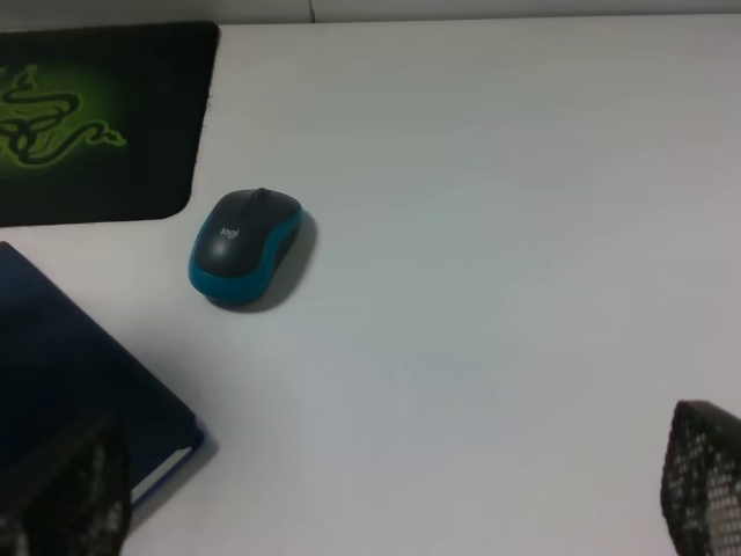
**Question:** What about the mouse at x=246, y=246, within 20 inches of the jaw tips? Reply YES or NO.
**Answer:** YES.

